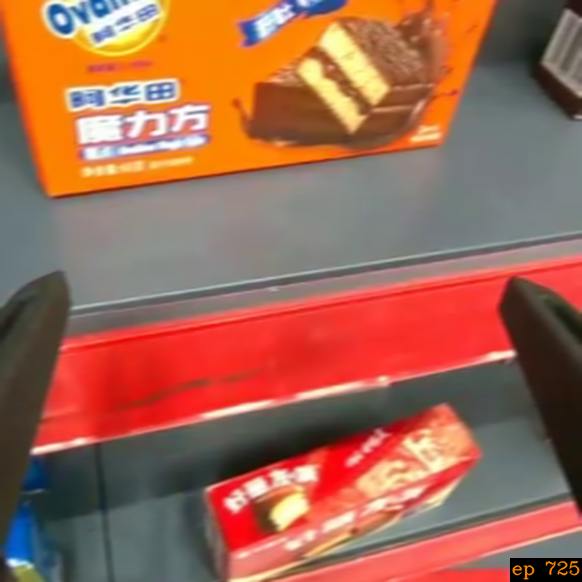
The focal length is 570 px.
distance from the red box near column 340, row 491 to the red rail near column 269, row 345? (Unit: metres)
0.31m
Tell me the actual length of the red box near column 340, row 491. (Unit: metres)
0.24m
